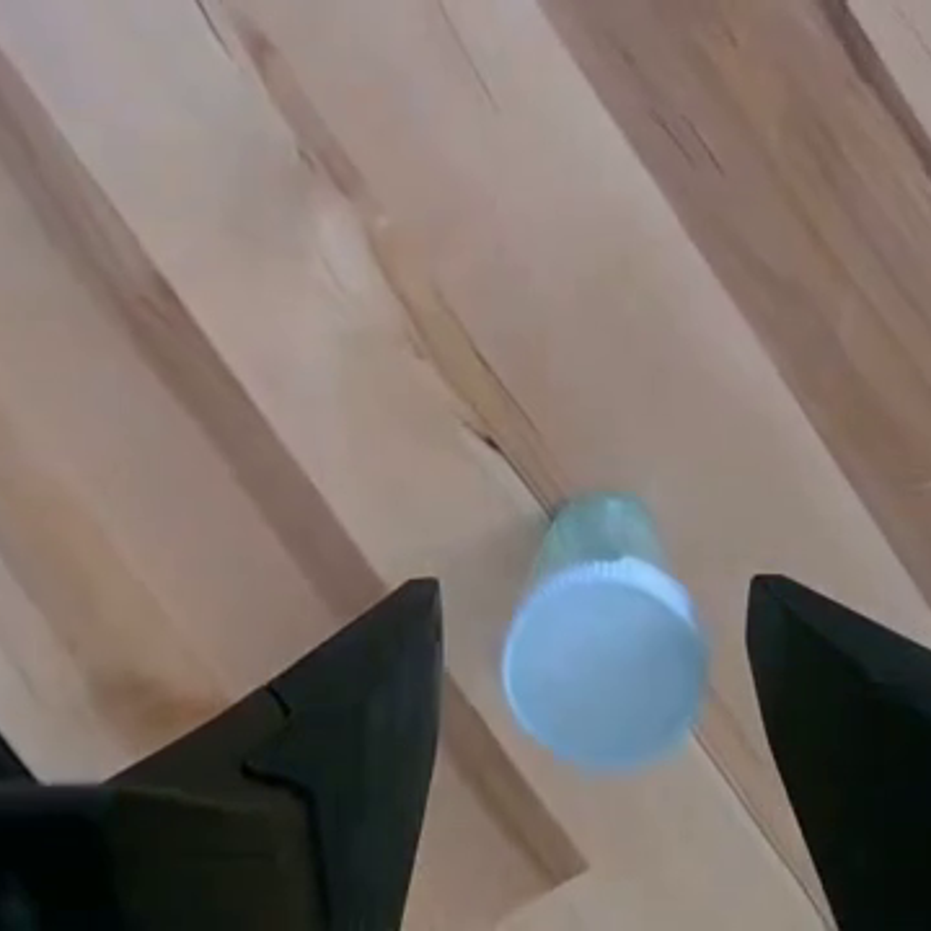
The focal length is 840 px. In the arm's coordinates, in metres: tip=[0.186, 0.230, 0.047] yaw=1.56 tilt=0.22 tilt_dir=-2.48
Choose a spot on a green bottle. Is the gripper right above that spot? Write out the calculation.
Green bottle: at (606, 645)
Going straight down, the gripper lands at: (610, 609)
Error right in the picture ≈ 0.000 m
Error up in the picture ≈ -0.001 m
Picture right, in the arm's axes = (cos(yaw), sin(yaw)) = (cos(1.56), sin(1.56)) = (0.011, 1.000)
Picture up, in the arm's axes = (-sin(yaw), cos(yaw)) = (-1.000, 0.011)
Move = error right · picture right + error up · picture up = 0.000 · (0.011, 1.000) + (-0.001) · (-1.000, 0.011) = (0.001, 0.000) m
Target = tip + move = (0.186, 0.230) + (0.001, 0.000) = (0.187, 0.230) m
Length of the move = √(0.001² + 0.000²) = 0.001 m
Lined up (within 0.02 m)? 0.001 < 0.02, so yes
